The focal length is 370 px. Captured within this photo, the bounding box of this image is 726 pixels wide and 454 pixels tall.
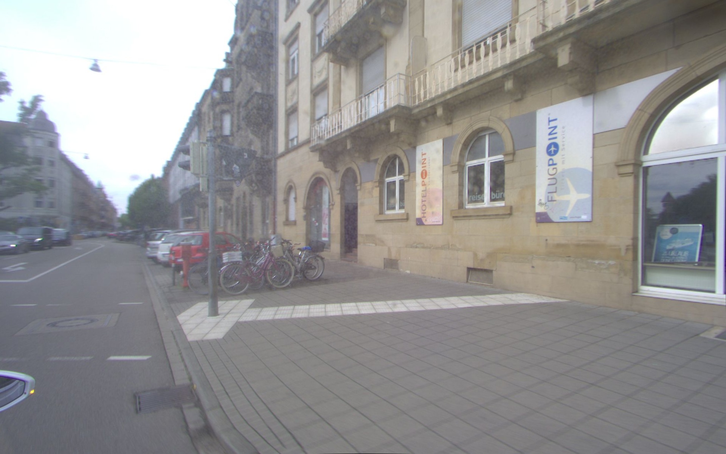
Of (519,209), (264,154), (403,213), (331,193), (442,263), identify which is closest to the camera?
(519,209)

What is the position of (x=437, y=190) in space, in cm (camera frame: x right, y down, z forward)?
(202, -112, 1008)

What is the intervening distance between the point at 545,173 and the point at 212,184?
21.0 feet

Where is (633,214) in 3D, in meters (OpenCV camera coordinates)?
(4.46, -0.31, 6.14)

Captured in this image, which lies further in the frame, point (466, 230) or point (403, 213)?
point (403, 213)

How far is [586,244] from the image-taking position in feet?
22.2

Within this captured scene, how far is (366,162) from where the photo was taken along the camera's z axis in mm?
13187

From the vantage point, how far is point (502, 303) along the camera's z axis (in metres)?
6.95

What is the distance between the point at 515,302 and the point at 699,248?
9.79 feet

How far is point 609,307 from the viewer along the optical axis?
6.42 m

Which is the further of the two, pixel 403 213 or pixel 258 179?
pixel 258 179

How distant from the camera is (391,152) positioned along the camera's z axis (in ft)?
39.2

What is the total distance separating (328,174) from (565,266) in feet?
35.2

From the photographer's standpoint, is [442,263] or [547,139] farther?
[442,263]

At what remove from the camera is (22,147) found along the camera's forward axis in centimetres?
6543

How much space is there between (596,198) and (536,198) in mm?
1187

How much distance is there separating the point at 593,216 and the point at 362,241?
7971 millimetres

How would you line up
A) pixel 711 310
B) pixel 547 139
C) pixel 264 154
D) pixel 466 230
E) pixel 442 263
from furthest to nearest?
pixel 264 154 → pixel 442 263 → pixel 466 230 → pixel 547 139 → pixel 711 310

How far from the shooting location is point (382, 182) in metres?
12.6

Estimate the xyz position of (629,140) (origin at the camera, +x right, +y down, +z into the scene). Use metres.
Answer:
(4.42, -1.49, 6.17)

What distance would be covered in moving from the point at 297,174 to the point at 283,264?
10.5m

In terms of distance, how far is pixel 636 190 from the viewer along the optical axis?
6.13 meters

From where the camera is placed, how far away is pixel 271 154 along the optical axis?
914 inches
